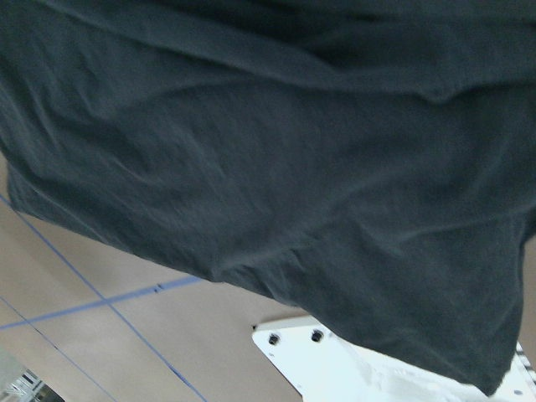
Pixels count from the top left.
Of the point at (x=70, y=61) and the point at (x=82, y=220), the point at (x=70, y=61) is lower.
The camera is 229 mm above the work surface.
